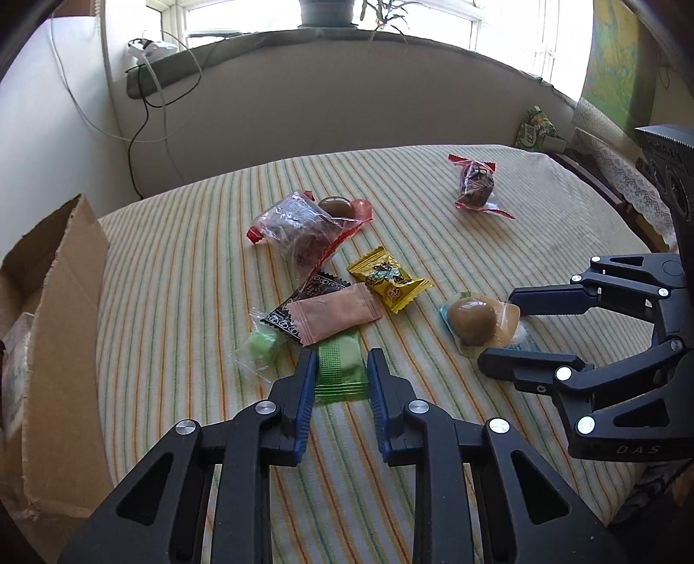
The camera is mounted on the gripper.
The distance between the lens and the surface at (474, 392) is 112 millimeters.
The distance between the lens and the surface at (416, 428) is 71 millimeters.
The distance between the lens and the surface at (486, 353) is 111 millimeters.
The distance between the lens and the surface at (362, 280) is 156 millimeters.
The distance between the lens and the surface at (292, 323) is 128 millimeters.
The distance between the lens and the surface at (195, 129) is 420 millimeters.
